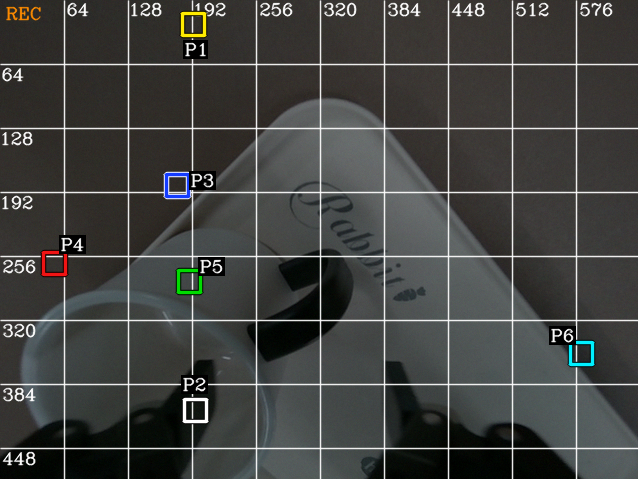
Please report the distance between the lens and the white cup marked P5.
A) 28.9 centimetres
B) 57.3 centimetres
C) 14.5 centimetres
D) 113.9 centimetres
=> C
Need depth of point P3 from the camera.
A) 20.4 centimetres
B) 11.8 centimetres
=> A
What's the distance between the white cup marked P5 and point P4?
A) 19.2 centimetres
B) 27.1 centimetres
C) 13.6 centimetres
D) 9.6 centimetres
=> C
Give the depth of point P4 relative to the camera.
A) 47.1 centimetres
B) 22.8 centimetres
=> B
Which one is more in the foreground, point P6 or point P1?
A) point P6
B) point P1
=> B
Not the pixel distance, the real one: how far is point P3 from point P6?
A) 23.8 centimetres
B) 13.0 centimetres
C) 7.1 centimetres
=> A
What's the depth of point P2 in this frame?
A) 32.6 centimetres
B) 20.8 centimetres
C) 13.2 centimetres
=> C
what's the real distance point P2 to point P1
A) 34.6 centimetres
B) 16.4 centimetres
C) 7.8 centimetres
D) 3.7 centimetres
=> B
